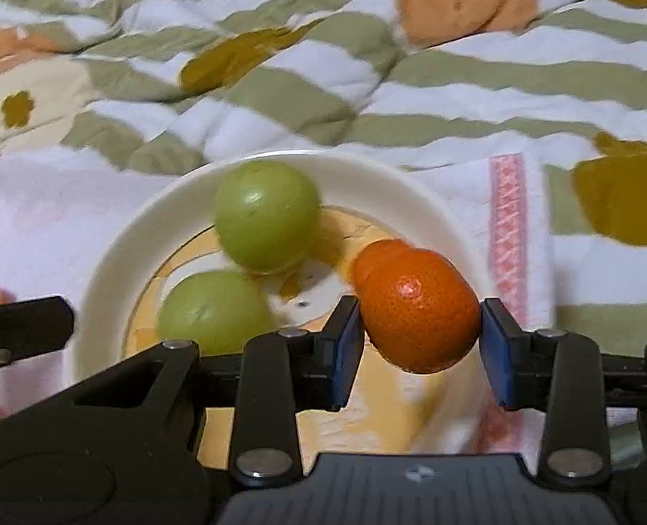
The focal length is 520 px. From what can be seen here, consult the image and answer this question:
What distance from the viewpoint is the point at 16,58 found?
2.707 ft

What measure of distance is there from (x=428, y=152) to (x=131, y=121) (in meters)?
0.427

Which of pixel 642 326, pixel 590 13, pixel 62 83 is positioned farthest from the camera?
pixel 62 83

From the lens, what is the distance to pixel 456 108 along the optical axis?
2.024 ft

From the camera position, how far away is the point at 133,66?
0.752 meters

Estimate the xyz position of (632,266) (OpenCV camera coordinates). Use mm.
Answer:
(238, 9, 364)

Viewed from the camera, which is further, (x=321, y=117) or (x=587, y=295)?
(x=321, y=117)

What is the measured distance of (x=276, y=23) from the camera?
774mm

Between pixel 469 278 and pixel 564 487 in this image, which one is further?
pixel 469 278

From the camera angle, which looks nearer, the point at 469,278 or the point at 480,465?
the point at 480,465

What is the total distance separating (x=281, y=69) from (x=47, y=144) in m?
0.388

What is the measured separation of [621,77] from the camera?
0.571m

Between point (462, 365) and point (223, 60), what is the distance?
61.9cm

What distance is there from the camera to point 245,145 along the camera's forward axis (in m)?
0.582

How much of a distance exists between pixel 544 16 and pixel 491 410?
0.681 metres

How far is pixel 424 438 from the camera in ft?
0.677

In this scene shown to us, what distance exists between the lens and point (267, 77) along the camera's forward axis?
61.6cm

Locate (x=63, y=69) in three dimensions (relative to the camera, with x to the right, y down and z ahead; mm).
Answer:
(-438, -290, 751)

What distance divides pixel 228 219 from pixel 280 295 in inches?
1.86

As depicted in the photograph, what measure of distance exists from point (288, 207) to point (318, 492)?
0.196 metres

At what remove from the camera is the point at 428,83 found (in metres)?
0.658

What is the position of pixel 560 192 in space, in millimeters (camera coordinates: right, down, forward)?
(208, -59, 431)

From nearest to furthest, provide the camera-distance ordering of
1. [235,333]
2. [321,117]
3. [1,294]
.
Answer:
[235,333]
[1,294]
[321,117]
